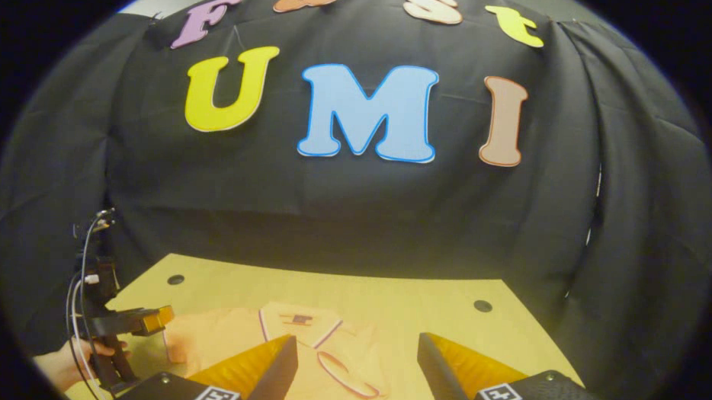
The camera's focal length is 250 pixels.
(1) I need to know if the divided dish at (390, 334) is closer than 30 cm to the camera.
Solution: There isn't a divided dish in this view.
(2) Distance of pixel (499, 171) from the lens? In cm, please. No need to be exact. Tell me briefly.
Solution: Roughly 59 cm.
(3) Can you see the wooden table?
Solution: Yes.
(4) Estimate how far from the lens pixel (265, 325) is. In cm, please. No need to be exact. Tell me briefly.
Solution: I'd say 39 cm.
